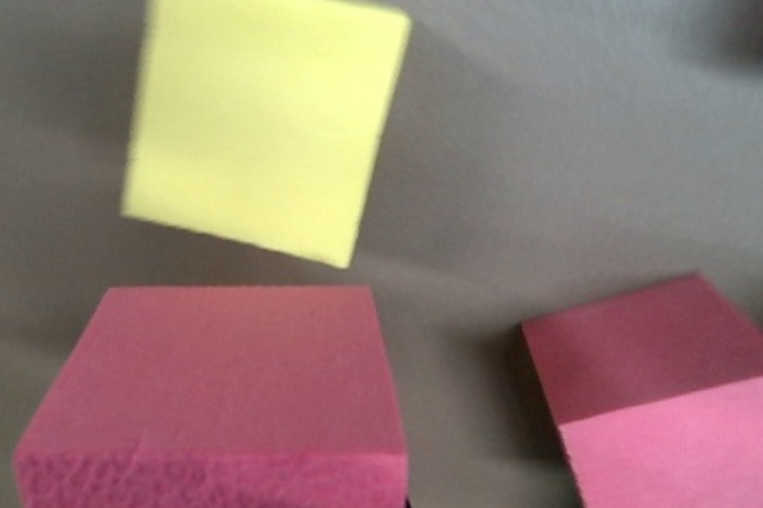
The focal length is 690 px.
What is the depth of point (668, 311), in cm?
21.1
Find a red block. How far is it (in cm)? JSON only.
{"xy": [215, 437], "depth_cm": 10.4}
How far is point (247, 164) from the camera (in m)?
0.17
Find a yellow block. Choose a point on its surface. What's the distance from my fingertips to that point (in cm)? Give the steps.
Where the fingertips would meet: pixel (239, 480), depth ≈ 16.4 cm
Yellow block: pixel (263, 112), depth ≈ 16.2 cm
Forward = object depth - fingertip depth = 16.2 - 16.4 = -0.2 cm
Right of the fingertips ≈ 0.6 cm
Down from the fingertips ≈ -8.7 cm
Distance = √(forward² + right² + down²) = √((-0.2)² + 0.6² + (-8.7)²) = 8.7 cm
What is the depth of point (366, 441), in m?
0.10
